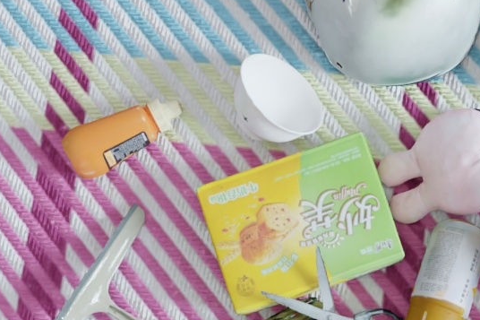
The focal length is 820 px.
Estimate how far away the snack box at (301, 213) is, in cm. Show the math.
Endpoints: (214, 252), (385, 193)
Physical size ≈ 21.3 cm
Apparent size = √((385 − 214)² + (252 − 193)²) = 181 px
Depth = focal length × physical size / apparent size = 820 × 21.3 / 181 = 96.5 cm
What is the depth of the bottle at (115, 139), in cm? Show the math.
Endpoints: (66, 155), (181, 112)
Physical size ≈ 15.1 cm
Apparent size = √((181 − 66)² + (155 − 112)²) = 123 px
Depth = focal length × physical size / apparent size = 820 × 15.1 / 123 = 100.7 cm
